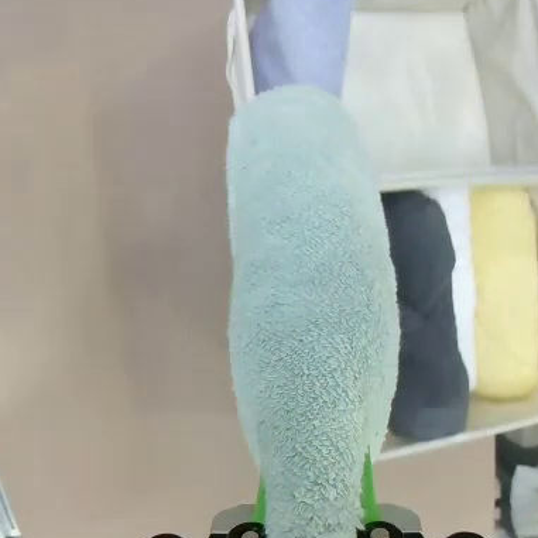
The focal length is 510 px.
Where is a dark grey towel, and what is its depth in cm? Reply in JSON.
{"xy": [432, 386], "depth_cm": 40.8}
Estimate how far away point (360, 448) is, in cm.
11.9
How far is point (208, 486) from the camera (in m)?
0.55
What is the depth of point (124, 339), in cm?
51.1
